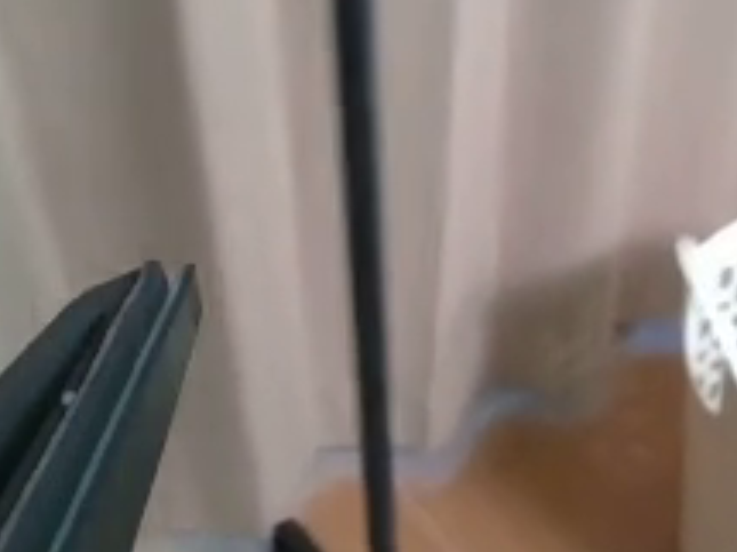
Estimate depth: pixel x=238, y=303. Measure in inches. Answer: 35.9
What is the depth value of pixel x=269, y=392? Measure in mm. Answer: 997
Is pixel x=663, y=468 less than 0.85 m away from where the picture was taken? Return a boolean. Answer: false
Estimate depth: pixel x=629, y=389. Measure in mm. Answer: 1265
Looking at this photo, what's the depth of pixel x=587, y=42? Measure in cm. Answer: 96.5
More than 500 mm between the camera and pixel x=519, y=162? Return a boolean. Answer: true
